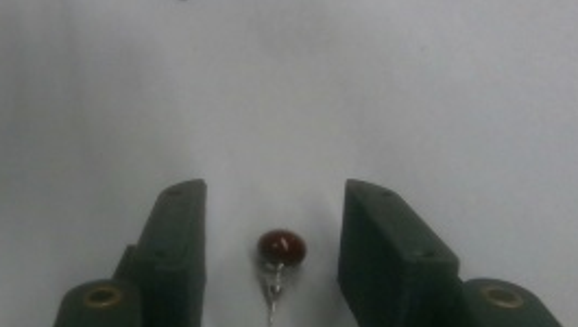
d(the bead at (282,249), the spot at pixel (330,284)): 1.5 cm
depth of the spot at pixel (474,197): 12.6 cm
